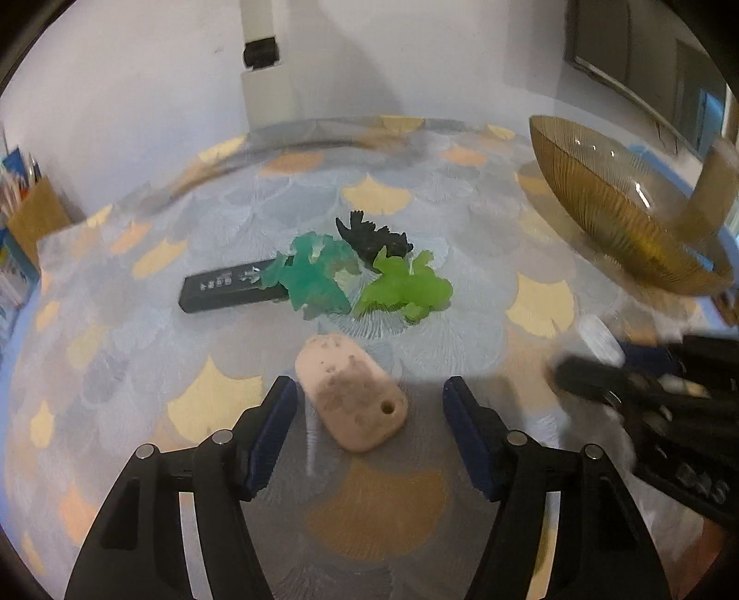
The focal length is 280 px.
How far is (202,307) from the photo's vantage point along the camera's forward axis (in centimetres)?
14.9

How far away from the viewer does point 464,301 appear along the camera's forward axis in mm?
152

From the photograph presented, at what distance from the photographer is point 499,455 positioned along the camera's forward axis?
0.218 feet

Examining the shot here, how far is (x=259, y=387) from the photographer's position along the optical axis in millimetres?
125

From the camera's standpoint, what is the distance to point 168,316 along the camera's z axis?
0.151 meters

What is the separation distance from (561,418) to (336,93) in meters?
0.372

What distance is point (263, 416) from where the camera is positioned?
3.34 inches

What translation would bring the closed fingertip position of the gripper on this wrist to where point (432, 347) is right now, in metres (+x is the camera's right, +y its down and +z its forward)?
(0.033, -0.015, 0.006)

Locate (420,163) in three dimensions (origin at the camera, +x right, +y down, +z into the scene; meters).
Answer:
(0.055, -0.144, 0.254)

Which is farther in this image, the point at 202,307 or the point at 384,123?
the point at 384,123

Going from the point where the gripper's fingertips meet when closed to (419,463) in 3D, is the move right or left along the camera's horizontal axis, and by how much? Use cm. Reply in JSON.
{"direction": "right", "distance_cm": 2.2}

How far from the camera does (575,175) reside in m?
0.138

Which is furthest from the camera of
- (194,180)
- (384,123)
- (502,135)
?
(502,135)

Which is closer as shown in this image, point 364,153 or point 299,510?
point 299,510

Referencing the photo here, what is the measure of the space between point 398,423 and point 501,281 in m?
0.108

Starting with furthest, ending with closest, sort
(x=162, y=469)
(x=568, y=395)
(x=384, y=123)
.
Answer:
1. (x=384, y=123)
2. (x=568, y=395)
3. (x=162, y=469)

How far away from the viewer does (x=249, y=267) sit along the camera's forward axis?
15.7 centimetres

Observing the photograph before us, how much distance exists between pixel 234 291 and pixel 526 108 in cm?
47.1

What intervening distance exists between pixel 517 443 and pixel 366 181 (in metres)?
0.214

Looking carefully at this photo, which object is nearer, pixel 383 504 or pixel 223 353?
pixel 383 504

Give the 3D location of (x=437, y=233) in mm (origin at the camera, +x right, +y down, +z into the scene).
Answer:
(49, -51, 188)

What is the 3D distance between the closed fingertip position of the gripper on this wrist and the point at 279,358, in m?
0.044

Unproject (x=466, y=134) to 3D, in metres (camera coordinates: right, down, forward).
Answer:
(0.126, -0.217, 0.293)

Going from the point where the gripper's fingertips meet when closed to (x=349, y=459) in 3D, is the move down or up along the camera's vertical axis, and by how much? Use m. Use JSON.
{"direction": "down", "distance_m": 0.028}

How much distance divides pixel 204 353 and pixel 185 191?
0.594 feet

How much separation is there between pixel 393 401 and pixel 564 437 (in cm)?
8.9

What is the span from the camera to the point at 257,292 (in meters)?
0.149
